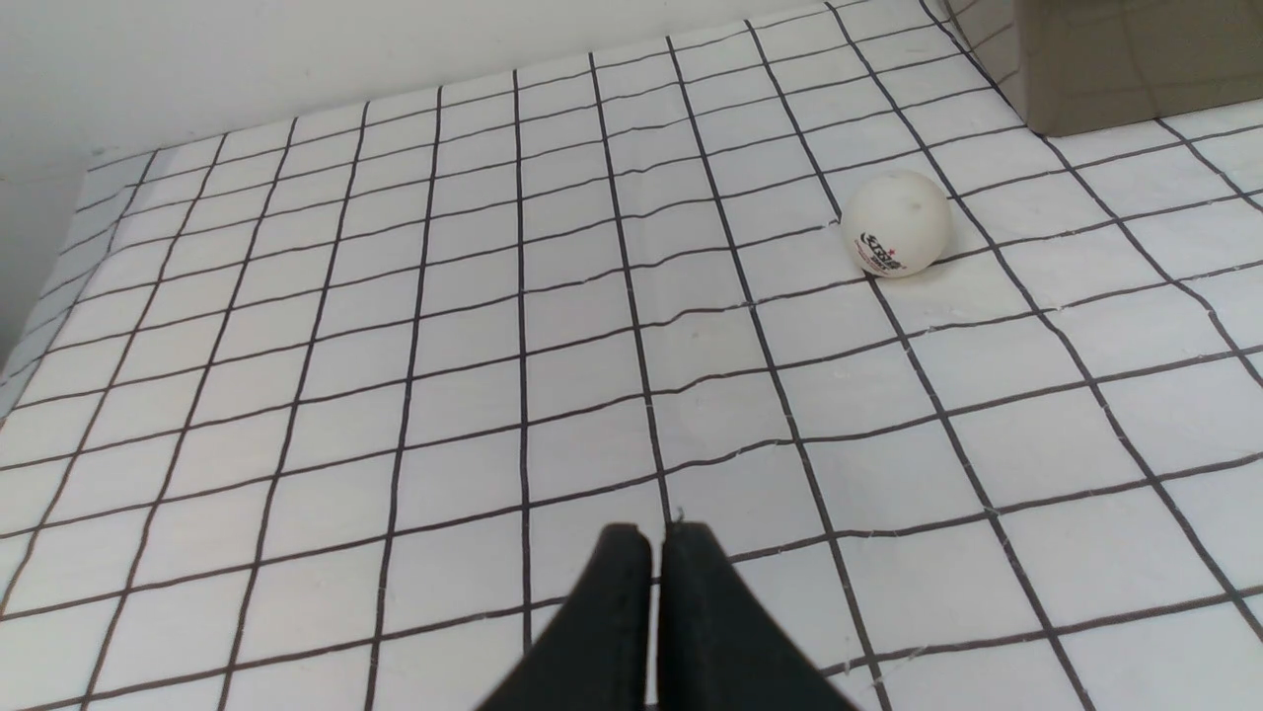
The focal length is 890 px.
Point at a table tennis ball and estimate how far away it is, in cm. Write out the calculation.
Location: (896, 215)
Edges: (874, 178), (920, 270)
Span in the image = √((920 − 874)² + (270 − 178)²) = 103 px
Actual span ≈ 3.8 cm
Depth = focal length × actual span / span in the image = 890 × 3.8 / 103 = 32.8 cm
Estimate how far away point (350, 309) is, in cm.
39.6
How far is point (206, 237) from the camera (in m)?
0.465
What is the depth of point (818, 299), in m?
0.343
